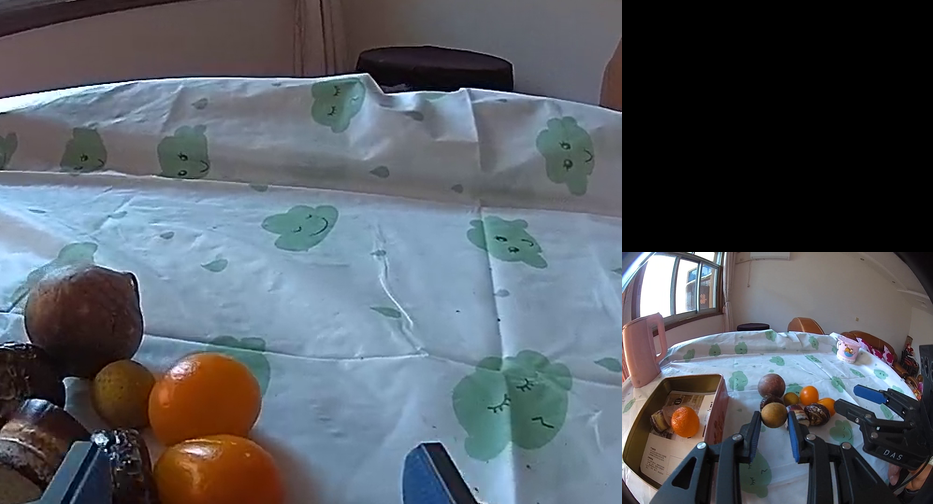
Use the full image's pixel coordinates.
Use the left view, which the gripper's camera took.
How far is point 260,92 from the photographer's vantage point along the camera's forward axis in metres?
0.445

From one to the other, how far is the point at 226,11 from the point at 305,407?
1998 millimetres

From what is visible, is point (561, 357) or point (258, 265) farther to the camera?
point (258, 265)

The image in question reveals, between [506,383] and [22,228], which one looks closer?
[506,383]

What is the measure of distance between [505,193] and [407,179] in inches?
2.71

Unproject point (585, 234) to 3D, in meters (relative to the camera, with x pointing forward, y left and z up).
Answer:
(0.343, -0.179, 0.015)

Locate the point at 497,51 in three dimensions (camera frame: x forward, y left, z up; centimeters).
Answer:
(226.8, -80.9, 86.7)

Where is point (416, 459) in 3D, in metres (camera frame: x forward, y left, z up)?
(0.113, -0.023, -0.042)

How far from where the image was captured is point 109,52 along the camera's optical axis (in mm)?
1537

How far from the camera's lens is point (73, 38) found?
1.413 metres

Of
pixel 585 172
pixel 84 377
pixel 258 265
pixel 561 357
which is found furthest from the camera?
pixel 585 172

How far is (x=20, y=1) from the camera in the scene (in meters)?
1.285

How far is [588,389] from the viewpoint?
0.212 m

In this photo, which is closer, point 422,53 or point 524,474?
point 524,474

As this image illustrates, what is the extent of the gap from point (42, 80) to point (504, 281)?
4.647 feet

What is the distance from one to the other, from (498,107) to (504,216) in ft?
0.336

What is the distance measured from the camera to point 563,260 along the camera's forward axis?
0.312 meters

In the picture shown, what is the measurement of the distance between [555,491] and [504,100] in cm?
32.5

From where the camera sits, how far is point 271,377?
0.225m

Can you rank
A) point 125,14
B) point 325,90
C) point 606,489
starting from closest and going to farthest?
point 606,489 < point 325,90 < point 125,14

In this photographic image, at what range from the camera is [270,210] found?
37.4 centimetres

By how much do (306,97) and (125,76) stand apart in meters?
1.364

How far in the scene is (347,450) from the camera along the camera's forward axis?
0.620 feet
